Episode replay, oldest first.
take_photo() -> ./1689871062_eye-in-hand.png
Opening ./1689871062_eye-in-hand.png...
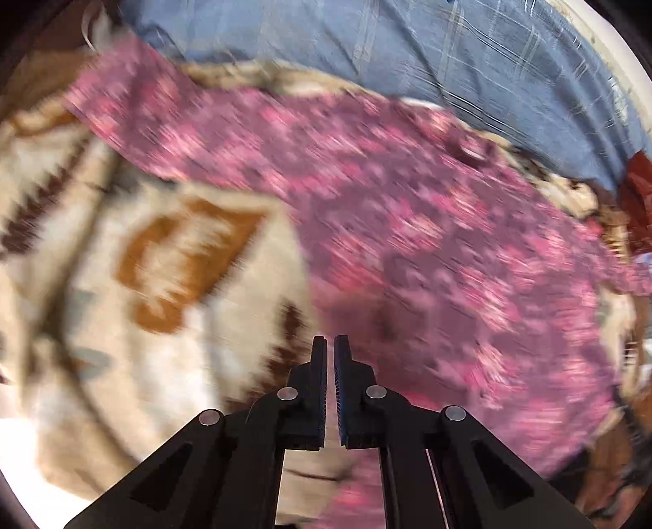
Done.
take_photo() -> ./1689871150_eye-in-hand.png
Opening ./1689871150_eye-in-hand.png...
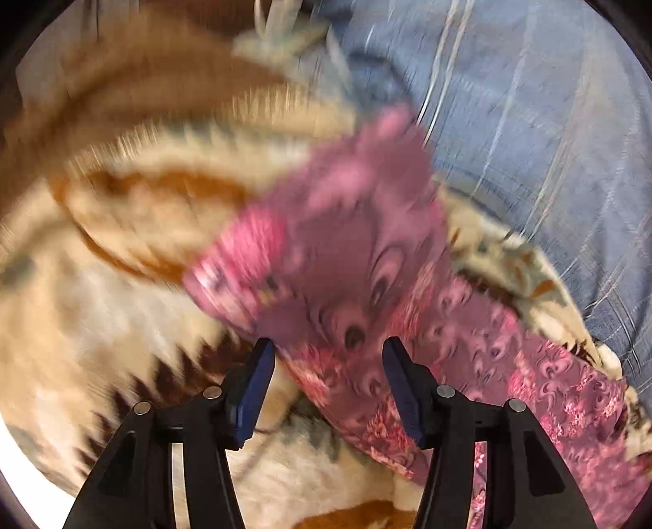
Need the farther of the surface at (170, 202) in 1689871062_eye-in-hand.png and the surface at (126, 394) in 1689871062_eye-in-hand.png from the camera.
surface at (170, 202) in 1689871062_eye-in-hand.png

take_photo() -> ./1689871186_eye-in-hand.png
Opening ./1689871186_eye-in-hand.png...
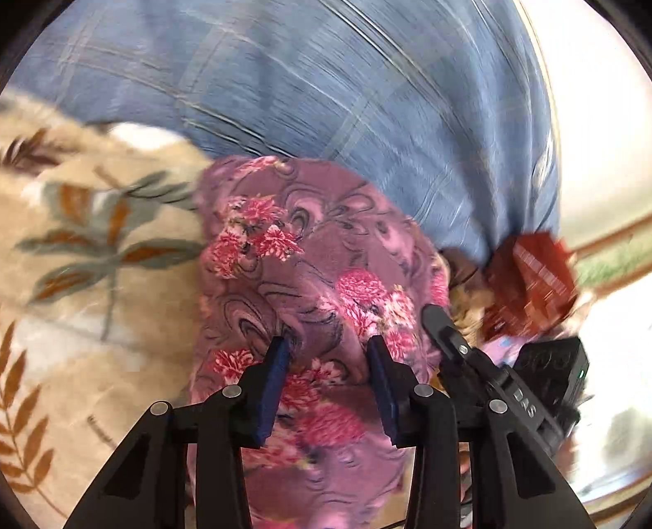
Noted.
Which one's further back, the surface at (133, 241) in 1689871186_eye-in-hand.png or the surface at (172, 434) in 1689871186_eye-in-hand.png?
surface at (133, 241) in 1689871186_eye-in-hand.png

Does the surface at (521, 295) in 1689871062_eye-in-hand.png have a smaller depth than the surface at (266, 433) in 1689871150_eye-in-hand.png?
no

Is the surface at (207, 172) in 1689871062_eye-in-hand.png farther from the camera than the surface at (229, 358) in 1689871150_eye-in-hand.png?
yes

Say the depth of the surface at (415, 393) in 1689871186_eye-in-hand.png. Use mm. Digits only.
76

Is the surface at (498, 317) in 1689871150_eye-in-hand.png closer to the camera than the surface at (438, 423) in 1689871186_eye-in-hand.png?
no

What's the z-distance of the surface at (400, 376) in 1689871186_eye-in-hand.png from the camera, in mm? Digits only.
90

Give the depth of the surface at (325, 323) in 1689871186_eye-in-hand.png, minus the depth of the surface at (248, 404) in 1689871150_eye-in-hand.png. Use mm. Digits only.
47

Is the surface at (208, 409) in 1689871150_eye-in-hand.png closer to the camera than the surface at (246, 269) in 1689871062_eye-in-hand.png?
yes

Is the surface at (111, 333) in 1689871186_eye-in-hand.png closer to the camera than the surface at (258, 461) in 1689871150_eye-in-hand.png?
yes

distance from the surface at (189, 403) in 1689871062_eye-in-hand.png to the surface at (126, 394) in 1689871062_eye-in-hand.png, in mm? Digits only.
56

